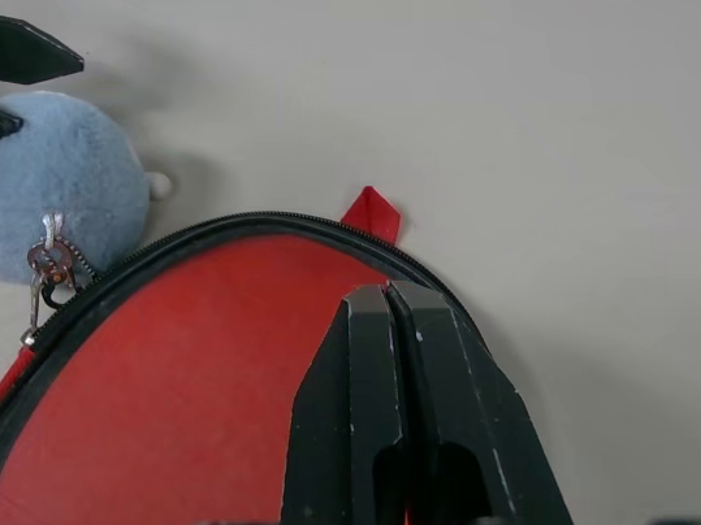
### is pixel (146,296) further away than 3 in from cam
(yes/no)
yes

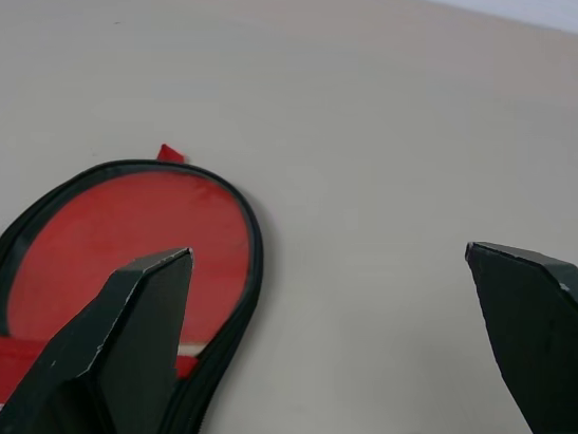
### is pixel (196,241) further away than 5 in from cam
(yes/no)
yes

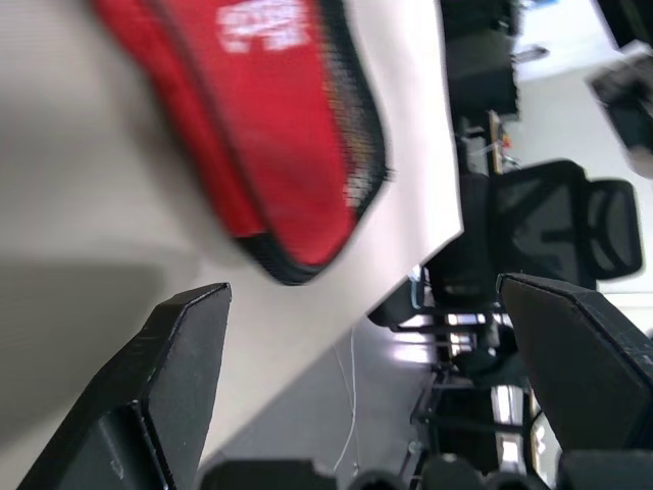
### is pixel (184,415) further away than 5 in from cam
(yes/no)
no

